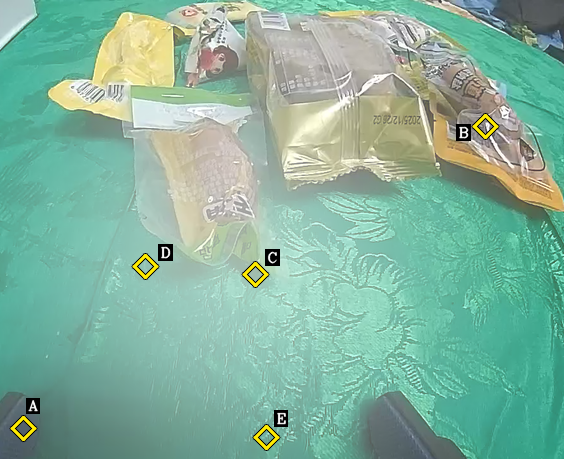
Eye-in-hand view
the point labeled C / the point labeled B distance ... 15.2 cm.
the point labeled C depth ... 14.2 cm.
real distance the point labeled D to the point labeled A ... 7.3 cm.
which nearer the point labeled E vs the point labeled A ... The point labeled A.
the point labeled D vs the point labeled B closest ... The point labeled D.
